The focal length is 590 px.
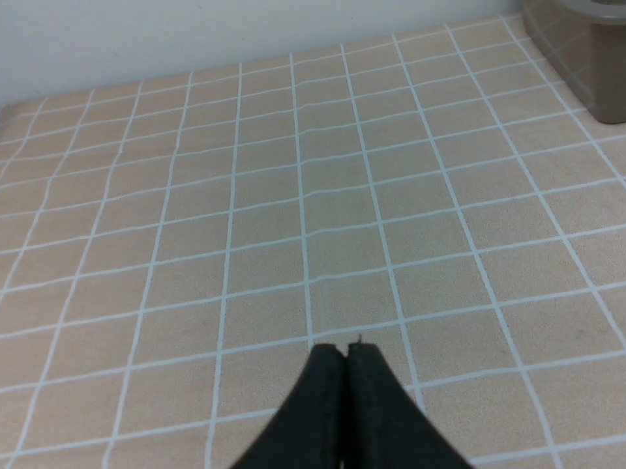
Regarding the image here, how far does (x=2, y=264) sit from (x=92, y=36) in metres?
0.269

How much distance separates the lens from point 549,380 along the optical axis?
246 millimetres

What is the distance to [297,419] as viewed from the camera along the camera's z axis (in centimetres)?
8.5

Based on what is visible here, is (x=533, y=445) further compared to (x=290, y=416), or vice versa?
(x=533, y=445)

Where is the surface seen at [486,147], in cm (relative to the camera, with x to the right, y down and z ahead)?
(10.9, -5.5, 36.7)

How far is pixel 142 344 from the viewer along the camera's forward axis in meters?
0.298

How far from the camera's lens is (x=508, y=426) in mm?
234

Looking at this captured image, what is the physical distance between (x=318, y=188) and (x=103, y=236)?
135mm

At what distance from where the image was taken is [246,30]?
542 millimetres

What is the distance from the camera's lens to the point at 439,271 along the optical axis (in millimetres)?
300

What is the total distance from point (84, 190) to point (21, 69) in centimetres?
22.9

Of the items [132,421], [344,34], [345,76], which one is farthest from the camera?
[344,34]

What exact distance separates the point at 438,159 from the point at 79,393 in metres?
0.240

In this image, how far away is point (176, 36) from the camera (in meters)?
0.544

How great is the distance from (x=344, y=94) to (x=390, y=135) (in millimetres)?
67

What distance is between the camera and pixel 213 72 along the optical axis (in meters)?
0.502

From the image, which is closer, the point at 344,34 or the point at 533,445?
the point at 533,445

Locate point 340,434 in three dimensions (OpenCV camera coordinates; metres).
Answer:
(0.004, 0.031, 0.090)

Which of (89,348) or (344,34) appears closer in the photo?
(89,348)

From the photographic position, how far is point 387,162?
1.223 ft

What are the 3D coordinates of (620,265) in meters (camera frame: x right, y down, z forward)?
(0.150, 0.015, 0.283)

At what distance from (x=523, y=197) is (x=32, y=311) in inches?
11.01

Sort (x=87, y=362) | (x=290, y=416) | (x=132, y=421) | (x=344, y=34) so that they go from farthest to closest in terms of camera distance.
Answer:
1. (x=344, y=34)
2. (x=87, y=362)
3. (x=132, y=421)
4. (x=290, y=416)
